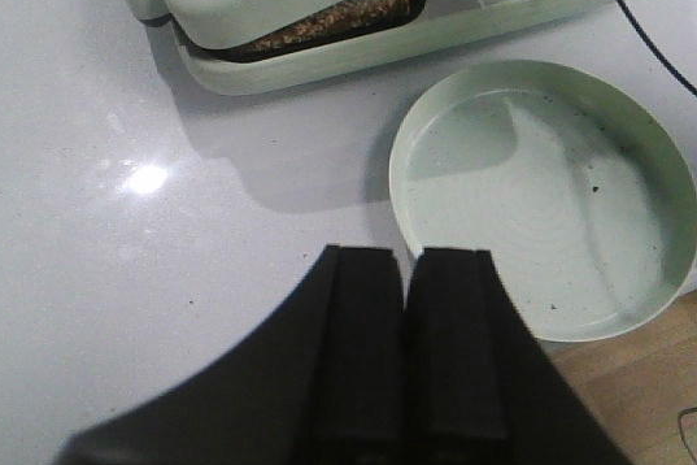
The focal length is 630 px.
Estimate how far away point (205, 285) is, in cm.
33.9
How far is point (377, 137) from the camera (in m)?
0.398
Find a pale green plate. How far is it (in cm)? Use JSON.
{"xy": [527, 161], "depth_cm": 39.4}
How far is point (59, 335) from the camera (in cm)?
31.8
